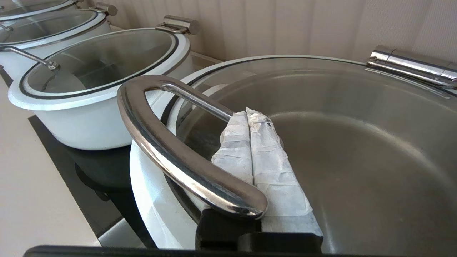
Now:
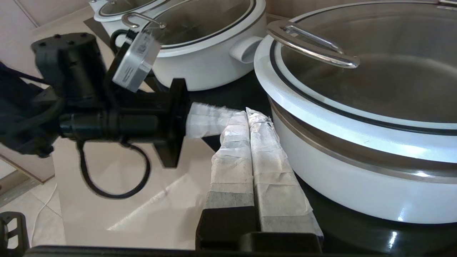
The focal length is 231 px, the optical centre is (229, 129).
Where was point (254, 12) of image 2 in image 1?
[174, 54]
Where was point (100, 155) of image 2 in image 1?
out of view
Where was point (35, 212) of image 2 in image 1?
out of view
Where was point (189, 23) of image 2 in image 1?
[103, 60]
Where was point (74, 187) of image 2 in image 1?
out of view
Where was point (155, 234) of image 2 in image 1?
out of view
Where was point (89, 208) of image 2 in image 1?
out of view
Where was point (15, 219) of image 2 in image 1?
out of view
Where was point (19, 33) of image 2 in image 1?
out of view
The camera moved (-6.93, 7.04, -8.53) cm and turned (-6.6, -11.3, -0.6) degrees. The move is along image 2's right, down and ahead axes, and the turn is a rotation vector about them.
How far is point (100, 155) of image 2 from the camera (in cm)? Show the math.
In image 1: out of view, so can't triangulate
Estimated depth ≈ 47.0 cm
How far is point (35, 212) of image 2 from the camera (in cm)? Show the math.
In image 1: out of view, so can't triangulate
Estimated depth ≈ 157.1 cm
